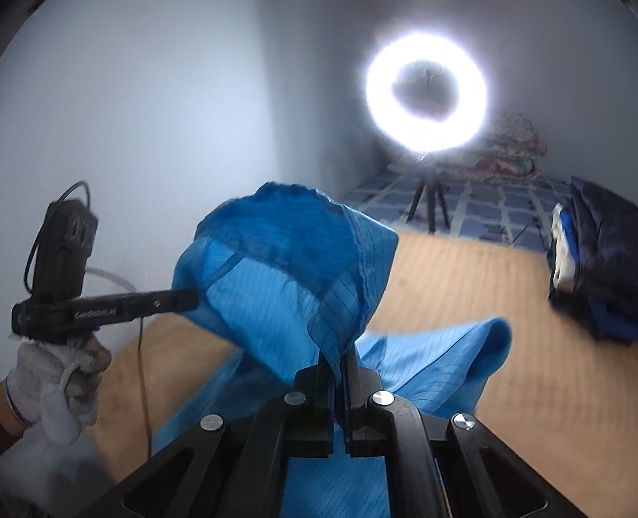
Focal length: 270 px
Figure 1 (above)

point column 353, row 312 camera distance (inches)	3.8
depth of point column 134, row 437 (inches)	9.7
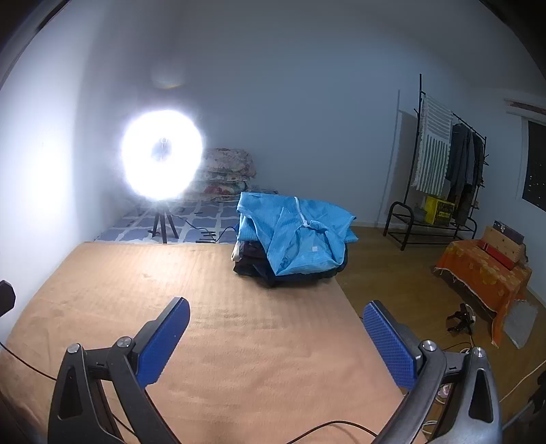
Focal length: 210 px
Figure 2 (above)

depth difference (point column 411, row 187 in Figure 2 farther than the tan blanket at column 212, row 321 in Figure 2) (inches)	58.3
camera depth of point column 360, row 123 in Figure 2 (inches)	68.7
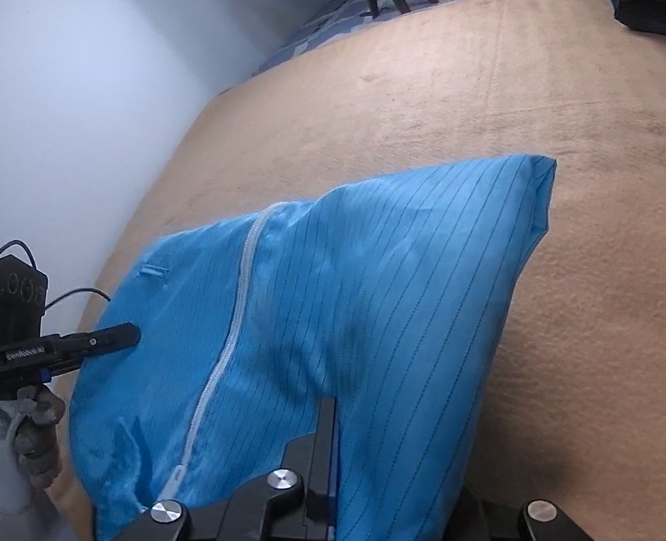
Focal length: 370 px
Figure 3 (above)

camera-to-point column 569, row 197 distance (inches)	6.5
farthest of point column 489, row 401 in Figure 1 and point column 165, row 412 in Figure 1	point column 165, row 412 in Figure 1
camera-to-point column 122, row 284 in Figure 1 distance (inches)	19.1
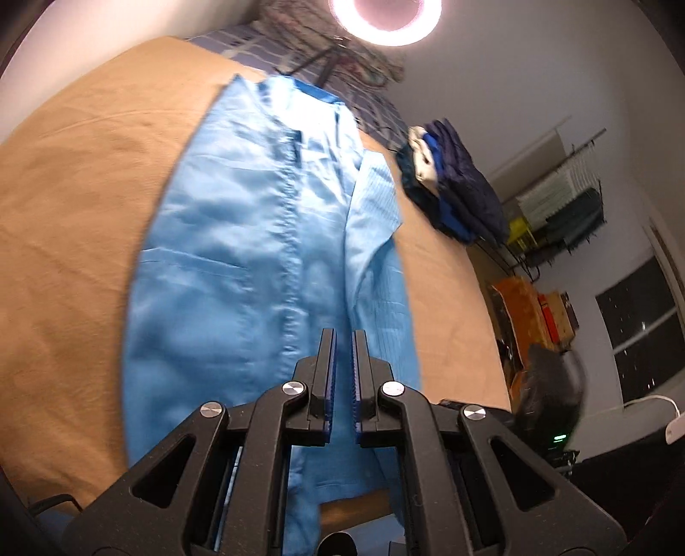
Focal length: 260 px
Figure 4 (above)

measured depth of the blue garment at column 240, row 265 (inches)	8.9
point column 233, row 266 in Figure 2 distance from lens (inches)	24.3
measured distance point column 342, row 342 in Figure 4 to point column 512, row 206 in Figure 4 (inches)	93.3
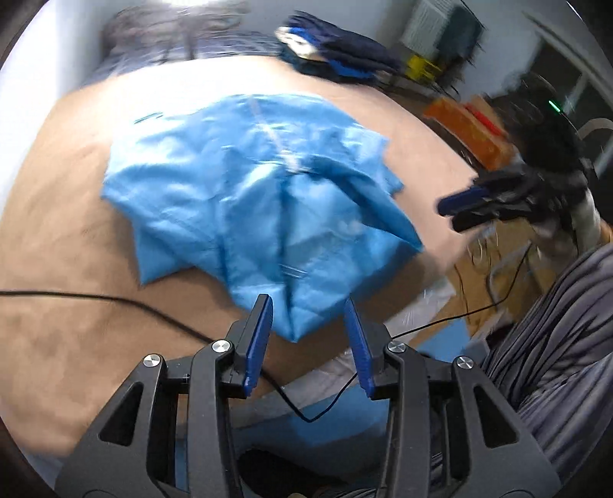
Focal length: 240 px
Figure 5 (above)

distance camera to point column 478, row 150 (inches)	55.5
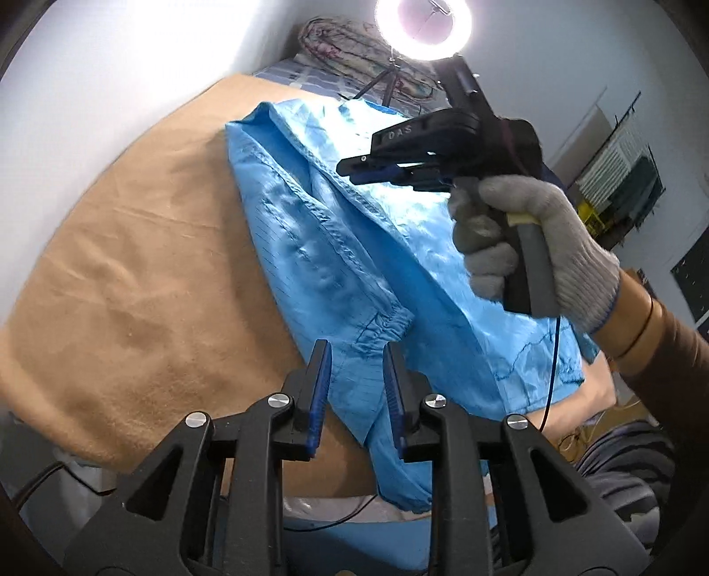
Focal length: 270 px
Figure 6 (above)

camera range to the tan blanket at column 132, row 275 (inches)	6.4
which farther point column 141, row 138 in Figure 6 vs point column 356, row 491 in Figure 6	point column 141, row 138 in Figure 6
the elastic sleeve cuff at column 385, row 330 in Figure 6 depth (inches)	7.6
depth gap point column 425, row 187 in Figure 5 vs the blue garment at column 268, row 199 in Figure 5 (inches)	6.8
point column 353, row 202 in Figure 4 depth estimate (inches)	15.4
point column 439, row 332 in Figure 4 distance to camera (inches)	16.7
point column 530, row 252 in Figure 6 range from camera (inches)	5.9
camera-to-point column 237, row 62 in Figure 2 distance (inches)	53.3
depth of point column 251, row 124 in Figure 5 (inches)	10.4
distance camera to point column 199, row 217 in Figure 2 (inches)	38.9
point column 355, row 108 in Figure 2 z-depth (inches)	65.8
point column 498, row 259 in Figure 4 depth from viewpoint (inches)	104.8
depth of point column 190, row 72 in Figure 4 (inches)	12.3
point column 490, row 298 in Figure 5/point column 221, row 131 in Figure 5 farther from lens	point column 490, row 298 in Figure 5
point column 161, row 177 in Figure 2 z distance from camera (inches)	30.1
